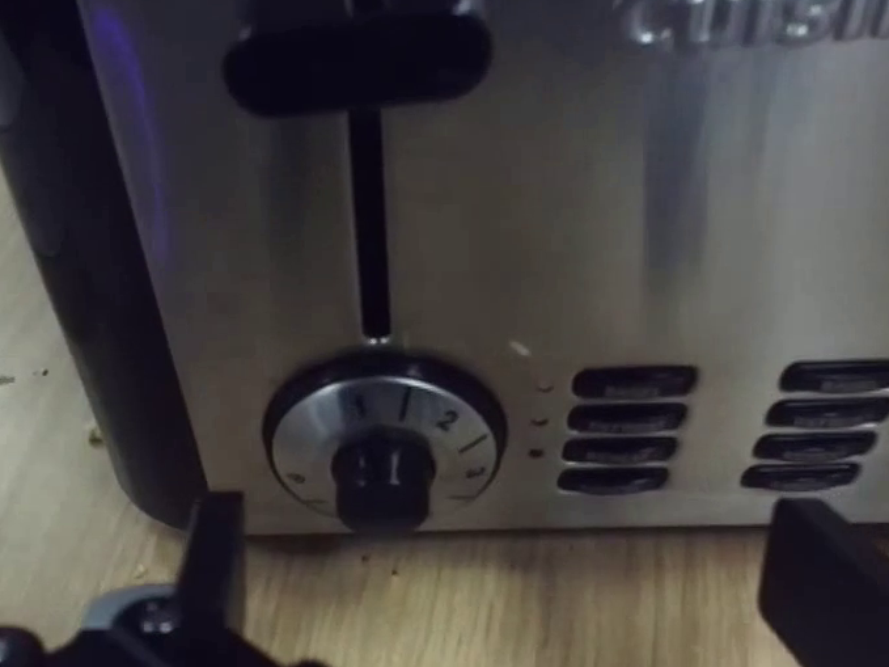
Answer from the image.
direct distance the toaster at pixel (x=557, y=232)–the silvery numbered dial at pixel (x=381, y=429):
5.1 cm
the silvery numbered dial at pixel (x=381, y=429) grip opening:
4.8 cm
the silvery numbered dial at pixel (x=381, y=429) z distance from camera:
18.8 cm
